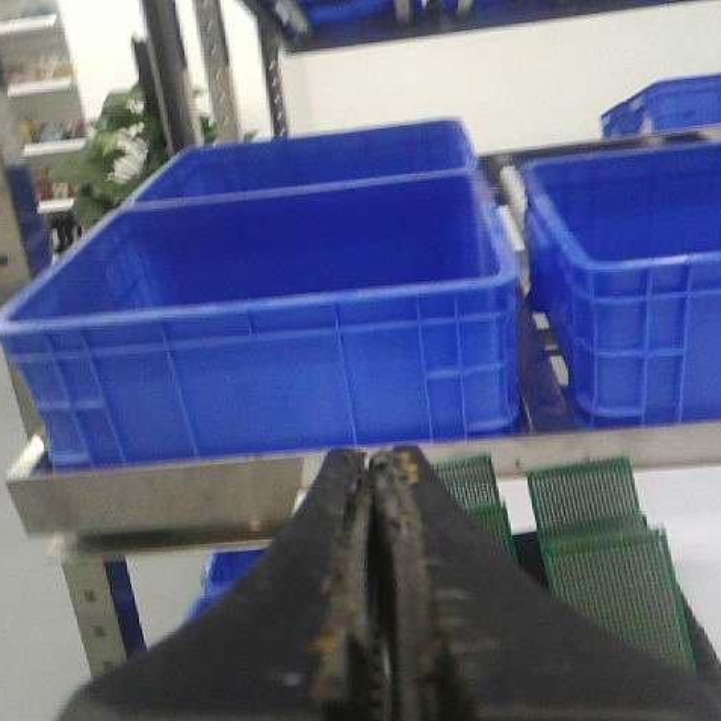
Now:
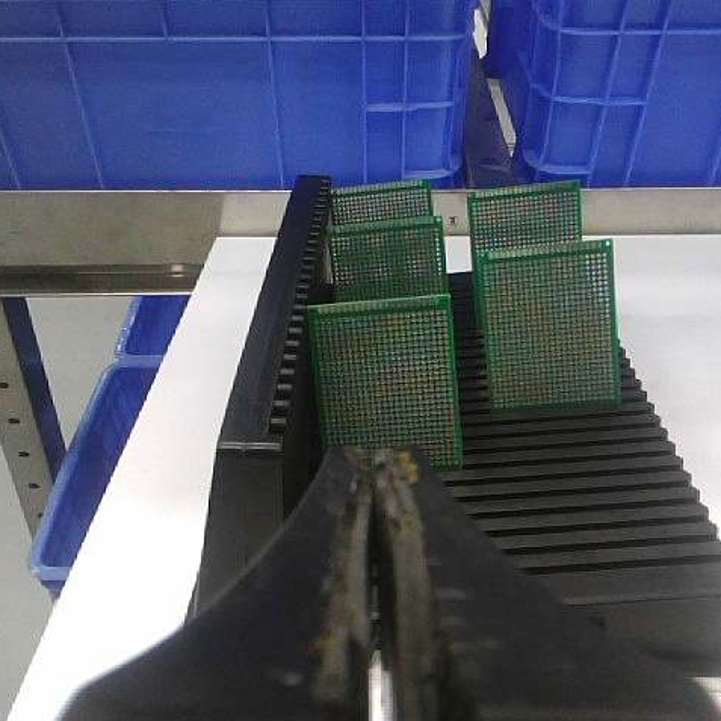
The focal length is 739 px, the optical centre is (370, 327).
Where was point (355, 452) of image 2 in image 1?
on the gripper
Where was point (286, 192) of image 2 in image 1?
hidden
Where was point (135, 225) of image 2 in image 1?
[225, 490]
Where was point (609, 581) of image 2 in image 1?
out of view
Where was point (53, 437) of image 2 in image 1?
hidden
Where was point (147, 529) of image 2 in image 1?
out of view
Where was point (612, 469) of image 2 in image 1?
out of view
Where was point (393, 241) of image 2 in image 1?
hidden
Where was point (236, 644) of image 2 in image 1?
on the gripper
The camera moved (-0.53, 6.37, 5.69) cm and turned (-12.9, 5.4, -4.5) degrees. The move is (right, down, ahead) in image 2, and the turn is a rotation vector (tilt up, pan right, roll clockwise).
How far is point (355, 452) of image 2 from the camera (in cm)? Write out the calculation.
Match in image 1: it moves with the camera, so can't triangulate
Depth by eye ≈ 12.3 cm
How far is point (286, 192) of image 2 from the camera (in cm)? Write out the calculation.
Match in image 1: hidden, so can't triangulate
Depth by eye ≈ 57.5 cm
